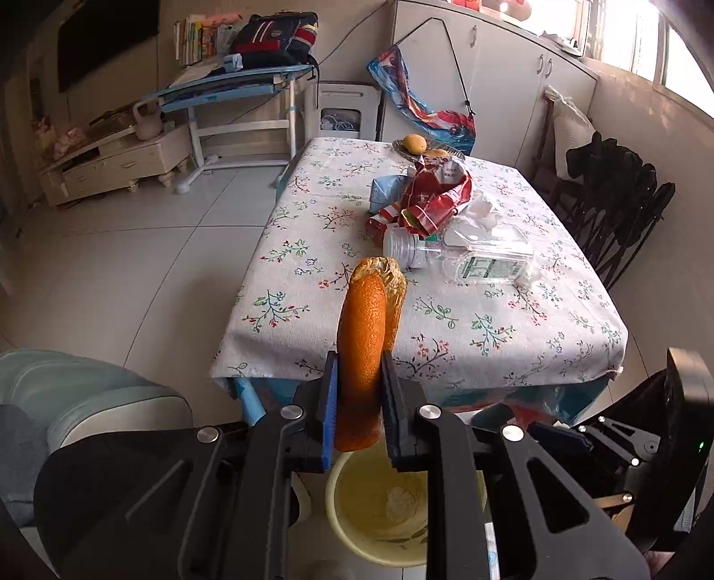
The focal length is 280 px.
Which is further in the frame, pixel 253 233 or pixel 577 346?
pixel 253 233

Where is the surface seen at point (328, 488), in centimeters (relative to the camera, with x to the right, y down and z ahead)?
(-3.4, 24.6, 27.5)

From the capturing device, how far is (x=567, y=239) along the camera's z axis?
0.37m

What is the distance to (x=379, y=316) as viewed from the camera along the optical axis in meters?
0.13

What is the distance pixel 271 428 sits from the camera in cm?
7.0

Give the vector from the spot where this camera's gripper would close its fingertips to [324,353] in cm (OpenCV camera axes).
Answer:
(-2.5, 1.7, 9.0)

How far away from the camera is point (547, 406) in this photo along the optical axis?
305 millimetres

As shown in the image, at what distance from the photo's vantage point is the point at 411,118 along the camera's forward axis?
108.9 cm

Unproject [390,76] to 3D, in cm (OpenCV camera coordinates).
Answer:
(15.7, -94.9, 95.0)

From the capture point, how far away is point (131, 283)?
0.78m

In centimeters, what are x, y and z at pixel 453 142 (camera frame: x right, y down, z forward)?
(48.4, -72.4, 115.8)

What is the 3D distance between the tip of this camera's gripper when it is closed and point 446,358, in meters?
0.12

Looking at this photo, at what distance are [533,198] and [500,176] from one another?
0.303 feet

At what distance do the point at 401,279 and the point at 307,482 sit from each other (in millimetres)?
511

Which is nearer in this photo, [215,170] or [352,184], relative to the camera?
[352,184]

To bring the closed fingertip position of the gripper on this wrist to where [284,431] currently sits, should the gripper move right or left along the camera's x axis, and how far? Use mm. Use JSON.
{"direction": "left", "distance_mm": 20}

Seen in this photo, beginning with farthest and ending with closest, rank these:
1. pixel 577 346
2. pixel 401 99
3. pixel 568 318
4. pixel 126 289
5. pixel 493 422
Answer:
pixel 401 99, pixel 126 289, pixel 493 422, pixel 568 318, pixel 577 346

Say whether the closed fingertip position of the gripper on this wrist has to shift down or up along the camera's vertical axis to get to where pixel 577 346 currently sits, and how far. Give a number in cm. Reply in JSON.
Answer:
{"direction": "down", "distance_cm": 2.8}

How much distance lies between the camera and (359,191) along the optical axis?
0.39m

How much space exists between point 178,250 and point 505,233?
1.07 metres

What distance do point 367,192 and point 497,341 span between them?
278mm

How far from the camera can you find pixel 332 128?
120.3 centimetres

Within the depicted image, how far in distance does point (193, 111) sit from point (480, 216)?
1.59 meters

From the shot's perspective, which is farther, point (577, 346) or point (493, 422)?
point (493, 422)

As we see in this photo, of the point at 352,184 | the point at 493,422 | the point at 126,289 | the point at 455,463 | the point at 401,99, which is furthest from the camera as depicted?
the point at 401,99

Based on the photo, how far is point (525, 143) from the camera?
1156 mm

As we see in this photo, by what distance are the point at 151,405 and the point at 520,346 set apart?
0.53 meters
